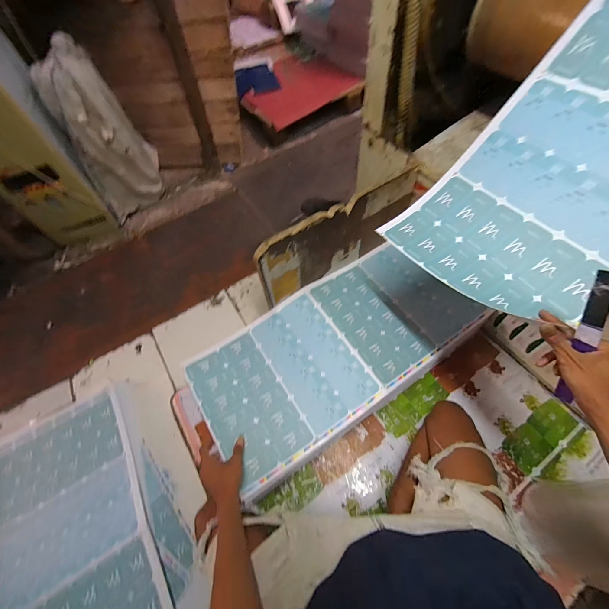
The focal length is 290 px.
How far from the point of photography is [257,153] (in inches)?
63.38

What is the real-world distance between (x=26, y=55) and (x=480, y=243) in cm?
185.4

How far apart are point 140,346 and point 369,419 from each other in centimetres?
82.7

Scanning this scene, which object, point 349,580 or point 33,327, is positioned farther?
point 33,327

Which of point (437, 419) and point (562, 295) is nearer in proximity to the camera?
point (562, 295)

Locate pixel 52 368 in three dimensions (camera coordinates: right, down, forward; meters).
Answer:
(-1.013, 0.259, 1.169)

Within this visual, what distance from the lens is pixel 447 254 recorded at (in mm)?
558

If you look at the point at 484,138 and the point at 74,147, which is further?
the point at 74,147

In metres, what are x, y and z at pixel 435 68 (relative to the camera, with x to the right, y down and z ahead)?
(0.336, -0.603, 0.743)

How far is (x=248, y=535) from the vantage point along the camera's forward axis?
515mm

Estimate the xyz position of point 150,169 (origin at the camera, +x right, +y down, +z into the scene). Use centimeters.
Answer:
(-72.4, -63.8, 137.0)

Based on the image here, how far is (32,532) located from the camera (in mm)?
734

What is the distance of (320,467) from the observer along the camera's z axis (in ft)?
2.381

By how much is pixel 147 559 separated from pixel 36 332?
37.96 inches

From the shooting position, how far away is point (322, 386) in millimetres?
723

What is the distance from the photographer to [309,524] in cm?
48.9

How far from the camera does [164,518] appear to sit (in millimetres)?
771

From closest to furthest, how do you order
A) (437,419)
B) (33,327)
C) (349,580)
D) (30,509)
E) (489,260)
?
1. (349,580)
2. (489,260)
3. (437,419)
4. (30,509)
5. (33,327)

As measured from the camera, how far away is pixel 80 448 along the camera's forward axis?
840mm

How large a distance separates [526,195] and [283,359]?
2.034 ft

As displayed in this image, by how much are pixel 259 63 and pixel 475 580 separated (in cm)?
257.5

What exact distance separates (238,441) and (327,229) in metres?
0.536

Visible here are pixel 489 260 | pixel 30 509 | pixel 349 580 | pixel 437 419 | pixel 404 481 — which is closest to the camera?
pixel 349 580
